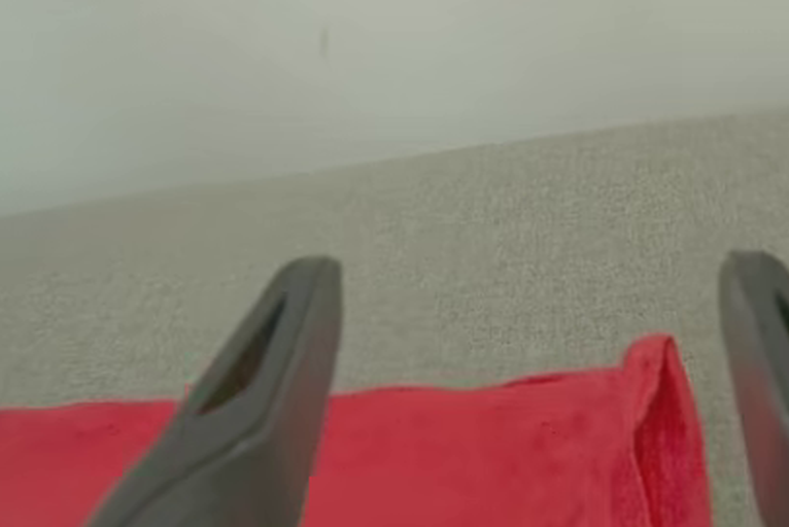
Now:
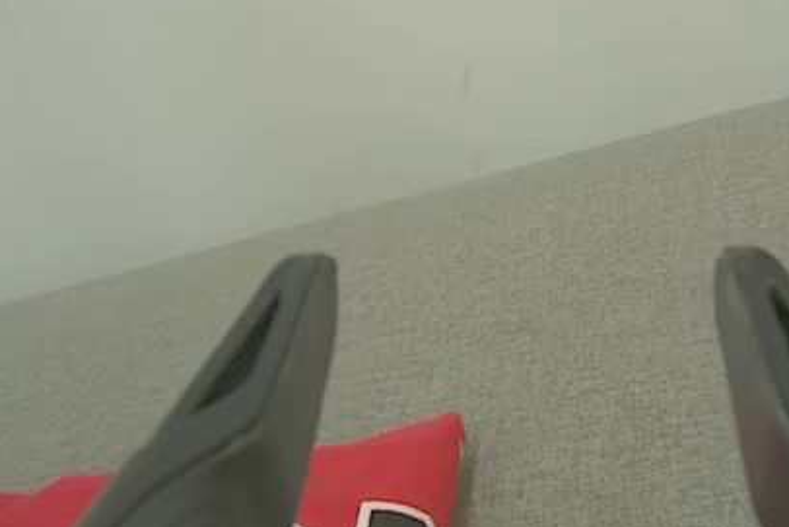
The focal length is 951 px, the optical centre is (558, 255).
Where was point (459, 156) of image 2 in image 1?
[313, 125]
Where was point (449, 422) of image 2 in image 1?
out of view
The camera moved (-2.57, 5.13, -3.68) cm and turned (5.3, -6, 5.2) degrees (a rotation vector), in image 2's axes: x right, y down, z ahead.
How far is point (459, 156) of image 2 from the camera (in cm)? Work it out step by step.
Same point in image 1: (313, 125)
Lens distortion: small
With the camera's turn undone = (313, 125) rotated by (-5.3, 6, -5.2) degrees = (412, 233)
Disparity in y = 233 - 156 = 77 px
Pixels from centre = 233 - 255 = -22 px
Depth = (focal length × move down - pixels from centre × move ahead) / disparity = (951 × 5.13 - (-22) × (-3.68)) / 77 = (4878.63 - 80.96) / 77 = 4797.67 / 77 = 62.3 cm
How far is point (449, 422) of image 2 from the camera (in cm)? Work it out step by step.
Same point in image 1: out of view, so can't triangulate
Depth ≈ 26.4 cm
